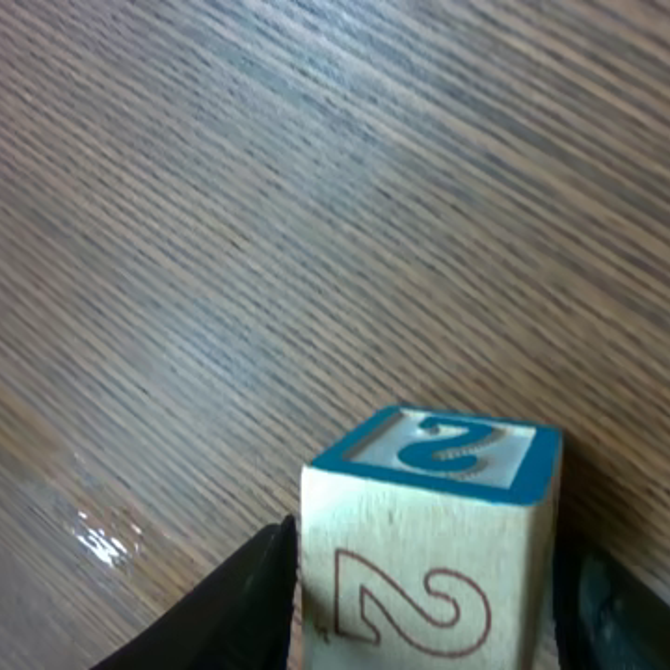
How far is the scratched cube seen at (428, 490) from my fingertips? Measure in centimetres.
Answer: Approximately 3.0 centimetres.
